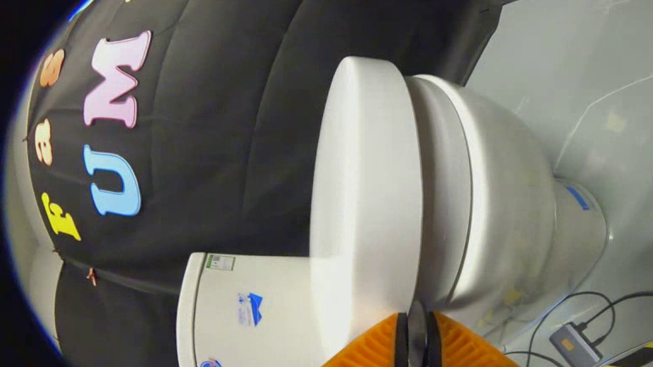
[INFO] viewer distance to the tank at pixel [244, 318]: 41.8 cm
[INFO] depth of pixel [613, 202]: 26.3 cm
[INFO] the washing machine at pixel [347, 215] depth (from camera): Not in frame
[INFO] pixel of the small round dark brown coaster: Not in this picture
